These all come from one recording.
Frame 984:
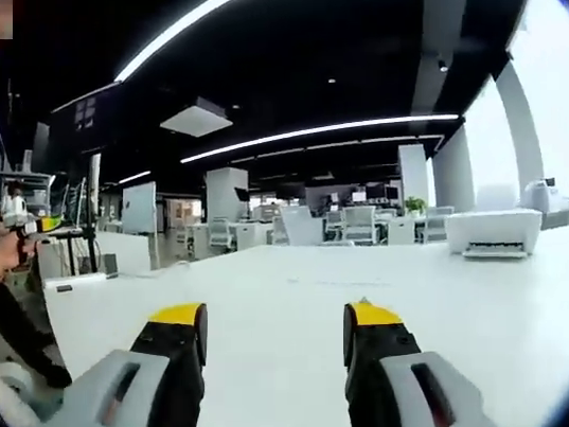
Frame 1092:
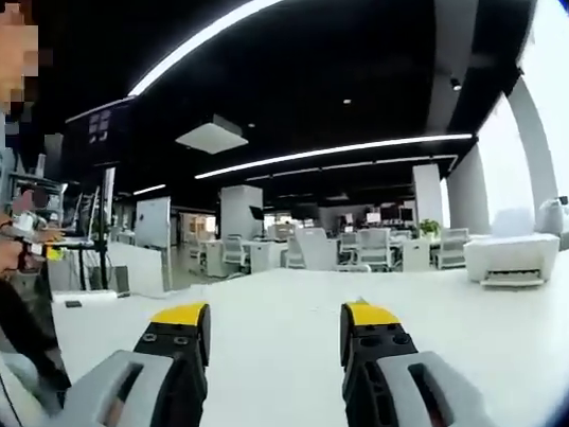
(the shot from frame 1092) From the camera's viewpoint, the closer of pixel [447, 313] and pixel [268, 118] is pixel [447, 313].
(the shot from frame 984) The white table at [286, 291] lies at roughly 0.52 m from the camera.
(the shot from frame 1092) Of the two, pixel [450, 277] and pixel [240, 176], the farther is pixel [240, 176].
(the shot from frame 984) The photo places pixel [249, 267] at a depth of 0.80 m.
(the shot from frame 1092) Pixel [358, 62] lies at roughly 2.00 m from the camera.
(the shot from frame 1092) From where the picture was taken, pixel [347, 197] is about 5.26 m away.
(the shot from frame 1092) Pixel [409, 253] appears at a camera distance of 2.66 m.
